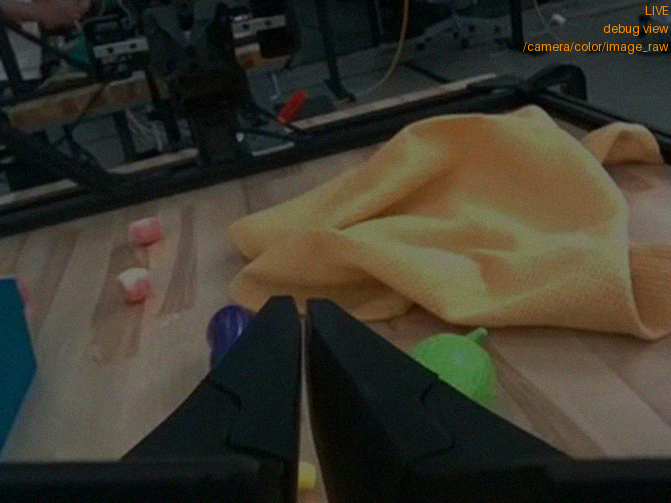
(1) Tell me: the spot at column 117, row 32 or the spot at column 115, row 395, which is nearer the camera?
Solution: The spot at column 115, row 395.
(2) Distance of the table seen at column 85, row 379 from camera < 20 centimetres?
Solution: No.
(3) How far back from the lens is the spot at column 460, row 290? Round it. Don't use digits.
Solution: Forty-two centimetres.
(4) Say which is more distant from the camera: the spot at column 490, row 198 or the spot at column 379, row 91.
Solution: The spot at column 379, row 91.
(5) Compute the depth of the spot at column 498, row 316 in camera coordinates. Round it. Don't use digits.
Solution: Forty centimetres.
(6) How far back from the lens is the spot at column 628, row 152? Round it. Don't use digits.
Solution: Fifty-six centimetres.
